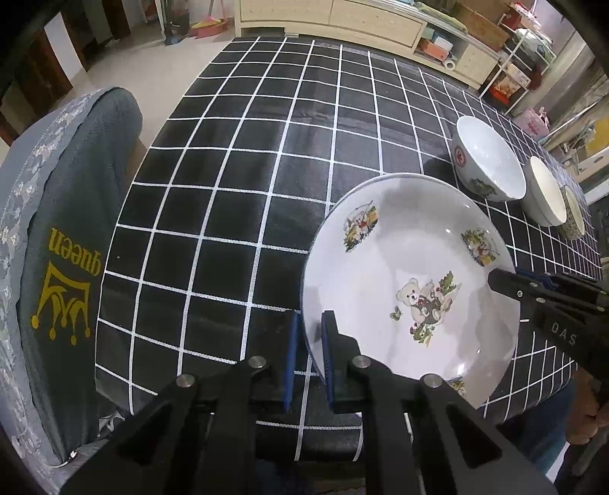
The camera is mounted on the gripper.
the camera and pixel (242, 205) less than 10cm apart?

no

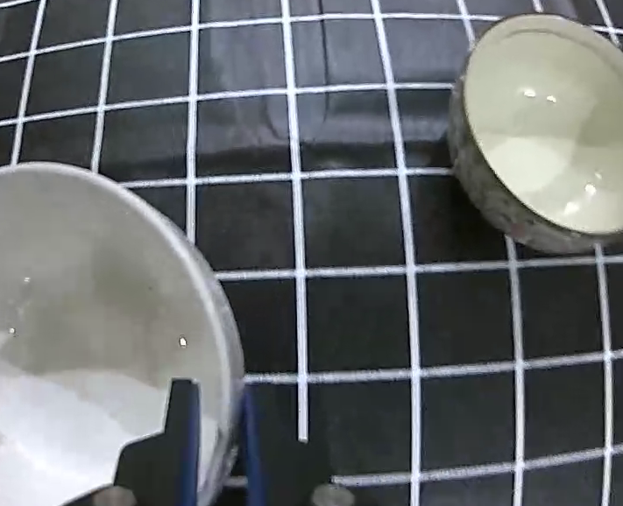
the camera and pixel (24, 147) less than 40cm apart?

yes

